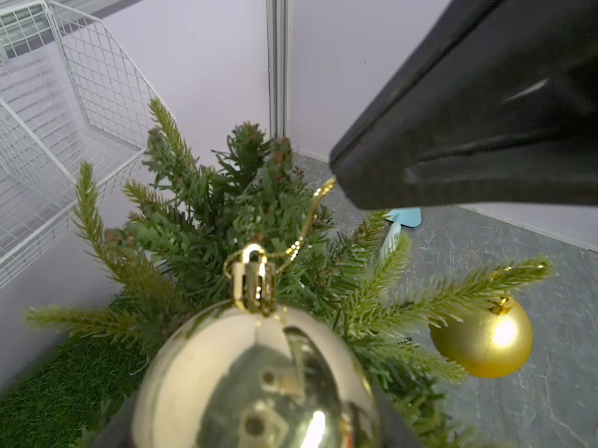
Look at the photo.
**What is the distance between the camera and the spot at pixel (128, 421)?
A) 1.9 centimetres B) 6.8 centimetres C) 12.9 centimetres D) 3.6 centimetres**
B) 6.8 centimetres

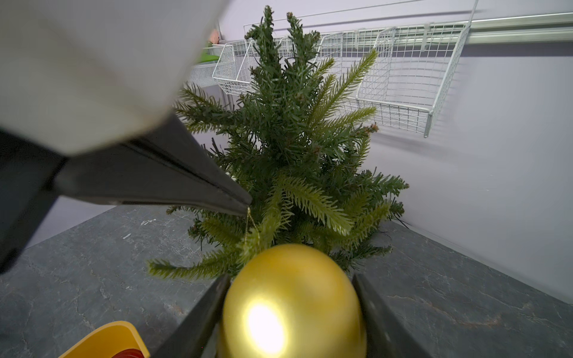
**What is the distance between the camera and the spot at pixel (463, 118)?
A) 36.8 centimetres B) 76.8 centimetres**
A) 36.8 centimetres

